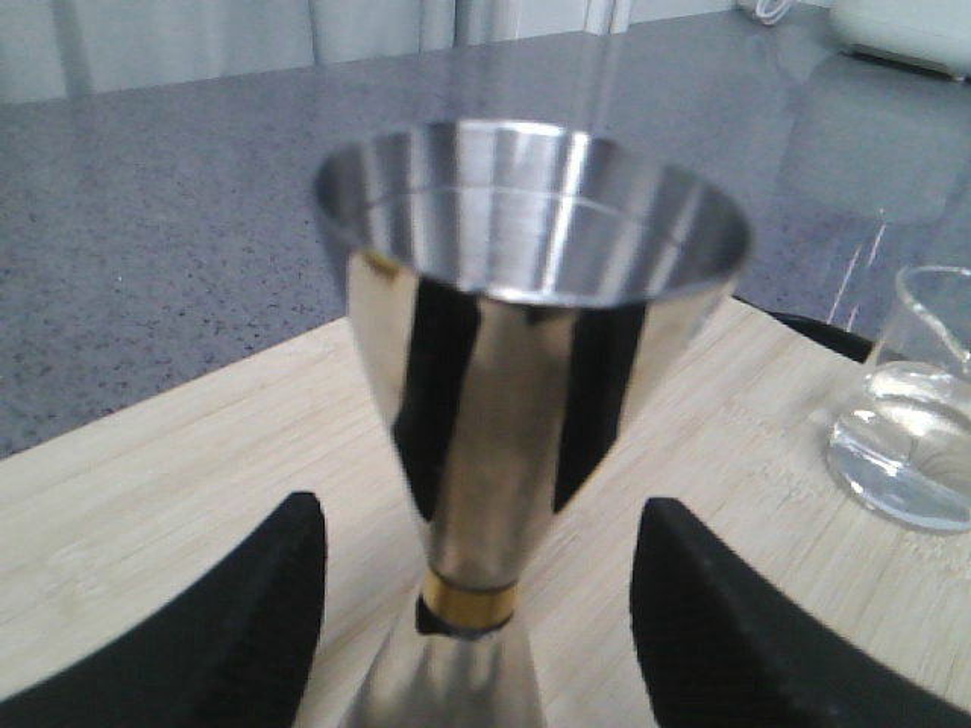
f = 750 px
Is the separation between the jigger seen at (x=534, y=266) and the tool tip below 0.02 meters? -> no
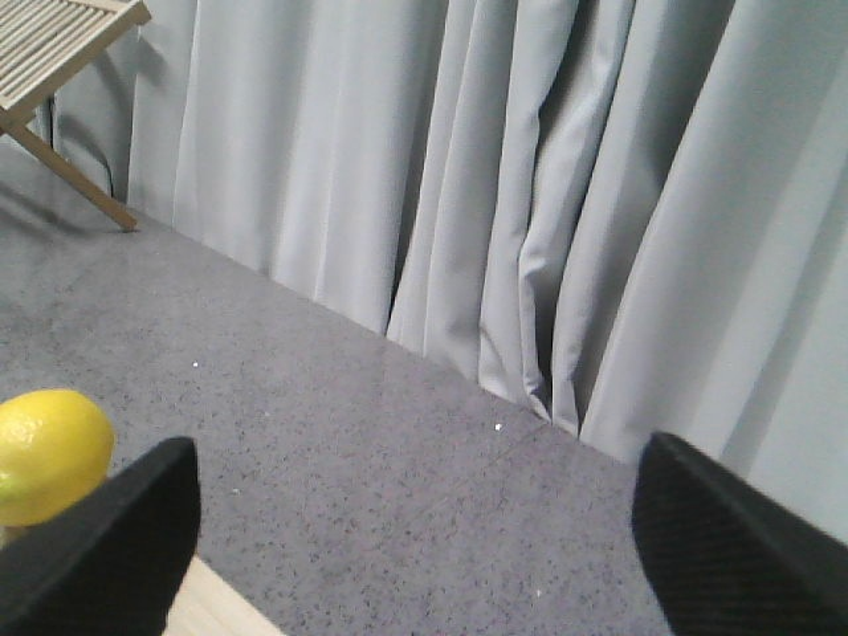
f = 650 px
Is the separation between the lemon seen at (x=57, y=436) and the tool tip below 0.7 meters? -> yes
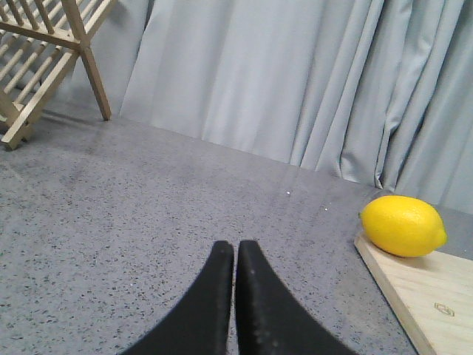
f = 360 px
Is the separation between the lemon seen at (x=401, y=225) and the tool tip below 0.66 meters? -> yes
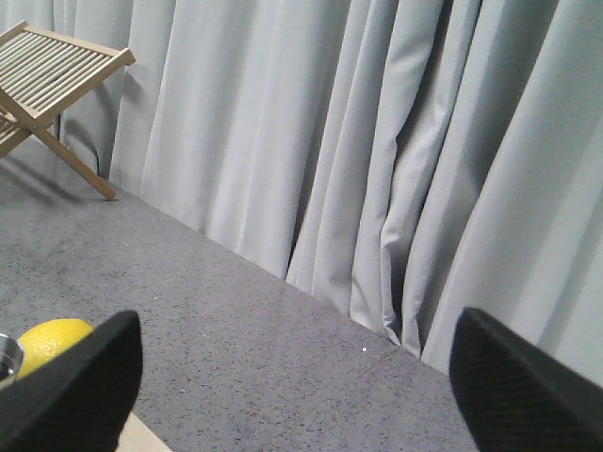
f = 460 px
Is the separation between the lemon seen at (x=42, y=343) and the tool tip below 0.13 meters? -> no
